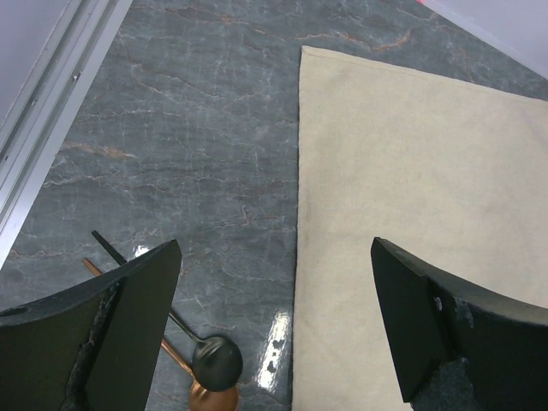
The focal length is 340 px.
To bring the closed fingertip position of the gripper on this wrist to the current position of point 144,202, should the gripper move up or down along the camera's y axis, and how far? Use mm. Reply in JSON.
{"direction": "up", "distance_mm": 23}

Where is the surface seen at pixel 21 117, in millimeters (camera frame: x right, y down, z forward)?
(-256, -88, 330)

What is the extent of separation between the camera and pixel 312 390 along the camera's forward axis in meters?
0.377

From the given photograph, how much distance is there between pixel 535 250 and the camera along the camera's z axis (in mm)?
501

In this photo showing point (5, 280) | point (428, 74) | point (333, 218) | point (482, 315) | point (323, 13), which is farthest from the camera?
point (428, 74)

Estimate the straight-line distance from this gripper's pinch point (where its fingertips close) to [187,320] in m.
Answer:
0.242

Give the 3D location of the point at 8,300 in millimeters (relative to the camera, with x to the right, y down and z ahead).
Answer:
(-250, 86, 307)

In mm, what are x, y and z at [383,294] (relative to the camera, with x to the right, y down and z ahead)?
(42, 35, 134)

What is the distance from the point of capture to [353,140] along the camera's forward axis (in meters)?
0.432

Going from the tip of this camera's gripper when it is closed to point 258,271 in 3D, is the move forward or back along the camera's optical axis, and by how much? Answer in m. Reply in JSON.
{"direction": "forward", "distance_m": 0.227}

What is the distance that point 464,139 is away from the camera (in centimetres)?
48.7

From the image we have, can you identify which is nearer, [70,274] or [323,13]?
[70,274]

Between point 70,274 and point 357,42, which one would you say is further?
point 357,42

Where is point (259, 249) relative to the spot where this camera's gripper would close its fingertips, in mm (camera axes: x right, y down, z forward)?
(-21, 30, 231)

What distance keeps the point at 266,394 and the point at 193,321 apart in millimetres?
114

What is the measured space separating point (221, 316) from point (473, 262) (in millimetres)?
352

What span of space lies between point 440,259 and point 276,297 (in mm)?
232

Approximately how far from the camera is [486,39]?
1.729ft

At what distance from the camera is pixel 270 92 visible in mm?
409

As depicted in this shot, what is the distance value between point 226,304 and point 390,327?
26.4cm

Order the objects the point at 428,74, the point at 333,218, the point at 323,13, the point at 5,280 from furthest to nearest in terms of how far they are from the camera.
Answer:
the point at 428,74 > the point at 323,13 > the point at 333,218 > the point at 5,280

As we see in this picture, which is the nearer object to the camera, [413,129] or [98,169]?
[98,169]

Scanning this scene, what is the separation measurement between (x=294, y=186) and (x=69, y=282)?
10.08 inches

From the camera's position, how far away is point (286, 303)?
1.250 feet

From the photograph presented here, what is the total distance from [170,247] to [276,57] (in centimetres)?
34.9

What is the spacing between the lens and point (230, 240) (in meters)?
0.372

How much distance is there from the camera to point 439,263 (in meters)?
0.447
